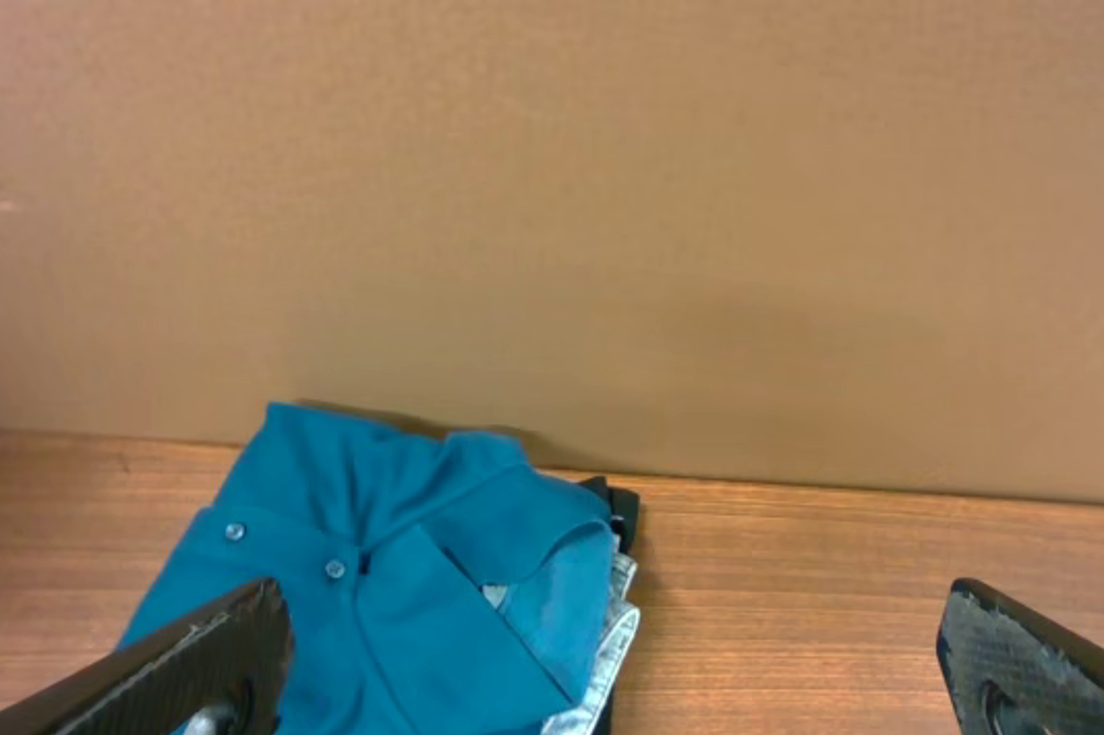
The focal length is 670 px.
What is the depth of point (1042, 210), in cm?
35.2
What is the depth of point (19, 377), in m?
0.504
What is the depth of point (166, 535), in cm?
51.5
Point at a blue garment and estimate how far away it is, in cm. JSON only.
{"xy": [386, 518], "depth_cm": 43.3}
